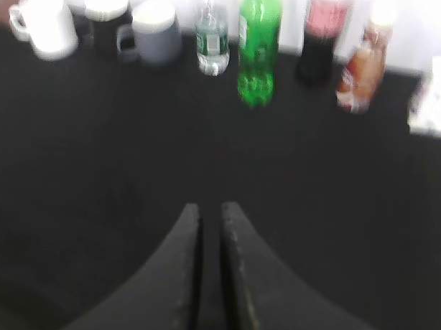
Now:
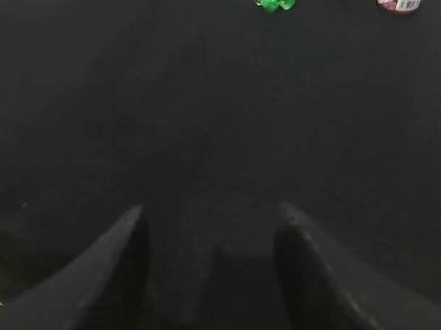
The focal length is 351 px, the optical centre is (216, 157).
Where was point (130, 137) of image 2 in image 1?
[138, 210]
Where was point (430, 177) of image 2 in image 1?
[358, 248]
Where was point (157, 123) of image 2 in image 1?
[159, 199]
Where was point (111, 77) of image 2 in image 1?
[121, 156]
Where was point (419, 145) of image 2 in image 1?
[352, 222]
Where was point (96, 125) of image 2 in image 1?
[111, 200]
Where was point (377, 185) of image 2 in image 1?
[321, 254]
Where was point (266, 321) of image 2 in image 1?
out of view
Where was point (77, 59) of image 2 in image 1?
[93, 139]
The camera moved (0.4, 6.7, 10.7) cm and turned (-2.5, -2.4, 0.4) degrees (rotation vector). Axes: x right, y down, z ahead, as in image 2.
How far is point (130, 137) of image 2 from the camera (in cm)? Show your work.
In image 1: (138, 210)
Lens distortion: small
With the camera's turn undone = (138, 210) rotated by (2.5, 2.4, -0.4) degrees = (154, 195)
Shift in y = 195 − 137 = 58 px
Pixels from centre = 195 − 157 = 38 px
Depth = (focal length × move down − pixels from centre × move ahead) ÷ shift = (351 × 6.7 − 38 × 10.7) ÷ 58 = (2351.7 − 406.6) ÷ 58 = 1945.1 ÷ 58 = 33.5 cm
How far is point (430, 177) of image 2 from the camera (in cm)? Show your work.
In image 1: (358, 248)
Lens distortion: small
With the camera's turn undone = (358, 248) rotated by (2.5, 2.4, -0.4) degrees = (374, 232)
Shift in x = 374 − 430 = -56 px
Pixels from centre = 374 − 216 = 158 px
Depth = (focal length × move right − pixels from centre × move ahead) ÷ shift = (351 × 0.4 − 158 × 10.7) ÷ (-56) = (140.4 − 1690.6) ÷ (-56) = -1550.2 ÷ (-56) = 27.7 cm
